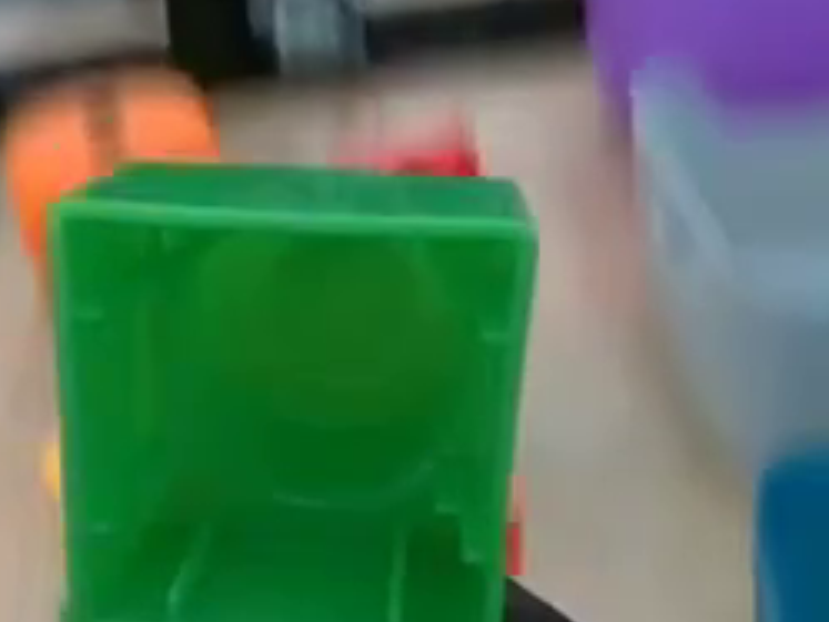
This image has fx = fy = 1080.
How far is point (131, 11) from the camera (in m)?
0.674
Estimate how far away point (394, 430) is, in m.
0.086
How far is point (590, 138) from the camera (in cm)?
51.6
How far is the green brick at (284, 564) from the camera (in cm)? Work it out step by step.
True size: about 3.2 cm
Opposite edges: (68, 550), (500, 579)
Apparent size = sqrt((500 - 68)^2 + (579 - 550)^2) = 433 px
Depth = focal length * true size / apparent size = 1080 * 3.2 / 433 = 8.0 cm
